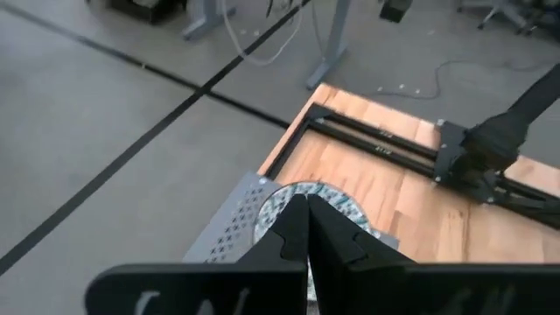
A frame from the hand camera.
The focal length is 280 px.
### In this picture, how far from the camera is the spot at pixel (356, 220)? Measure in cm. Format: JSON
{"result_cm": 29.8}

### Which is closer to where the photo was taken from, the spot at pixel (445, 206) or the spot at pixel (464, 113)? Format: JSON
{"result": "spot at pixel (445, 206)"}

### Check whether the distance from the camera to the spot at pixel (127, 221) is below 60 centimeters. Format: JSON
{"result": false}

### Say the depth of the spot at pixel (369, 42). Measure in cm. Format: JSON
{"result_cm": 265.9}

